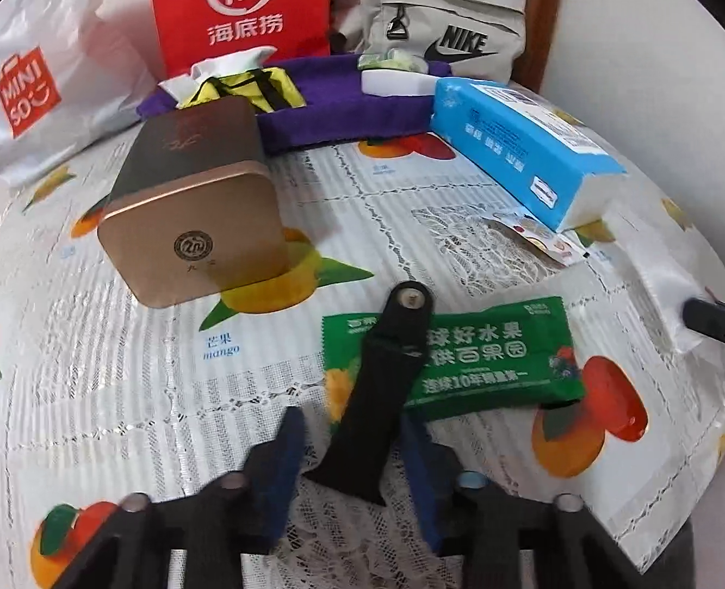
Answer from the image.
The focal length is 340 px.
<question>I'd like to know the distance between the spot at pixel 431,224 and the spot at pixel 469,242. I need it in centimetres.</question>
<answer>2.5 centimetres.</answer>
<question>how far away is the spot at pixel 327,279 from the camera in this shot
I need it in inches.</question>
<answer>6.5 inches.</answer>
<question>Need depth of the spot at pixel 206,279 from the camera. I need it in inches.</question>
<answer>5.8 inches.</answer>
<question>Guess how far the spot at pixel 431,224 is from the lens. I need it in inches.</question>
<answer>7.8 inches.</answer>
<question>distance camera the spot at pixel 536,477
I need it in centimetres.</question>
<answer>10.9 centimetres.</answer>
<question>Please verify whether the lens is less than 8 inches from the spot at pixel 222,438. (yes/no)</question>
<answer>Yes.</answer>
